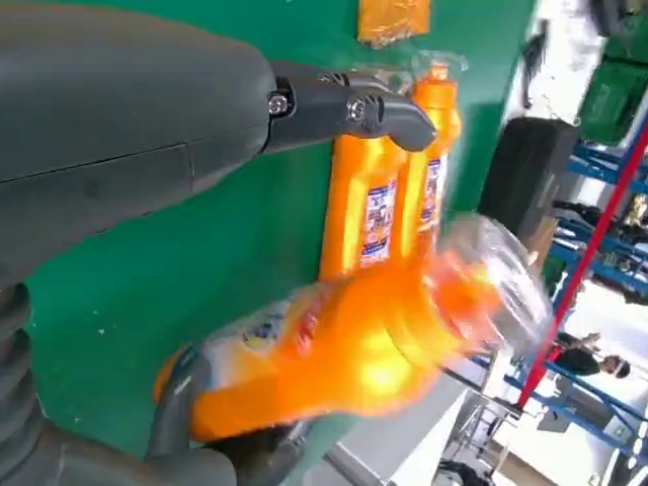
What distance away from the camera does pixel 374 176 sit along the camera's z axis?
453 millimetres

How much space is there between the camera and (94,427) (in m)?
0.373

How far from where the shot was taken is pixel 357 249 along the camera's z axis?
0.483 m

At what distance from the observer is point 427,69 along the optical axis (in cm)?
51.5

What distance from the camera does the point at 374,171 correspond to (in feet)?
1.474

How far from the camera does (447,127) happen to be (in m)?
0.514

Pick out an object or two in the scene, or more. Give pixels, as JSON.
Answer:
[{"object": "bottle", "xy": [344, 354]}]

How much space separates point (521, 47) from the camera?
695 mm
